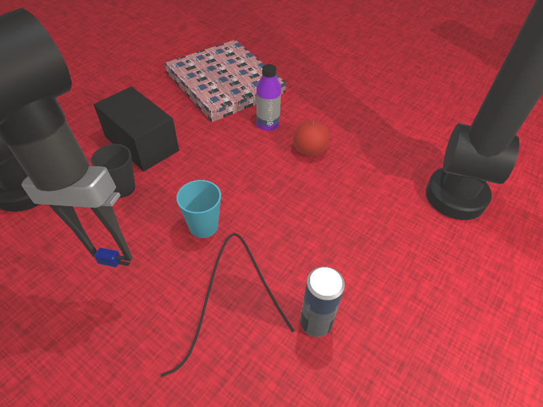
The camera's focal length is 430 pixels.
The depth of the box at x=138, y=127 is 85.9 cm.
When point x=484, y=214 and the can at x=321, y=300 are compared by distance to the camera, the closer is the can at x=321, y=300.
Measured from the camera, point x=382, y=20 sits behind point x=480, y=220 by 50.9 cm.
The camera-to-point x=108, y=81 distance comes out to 111.2 cm.
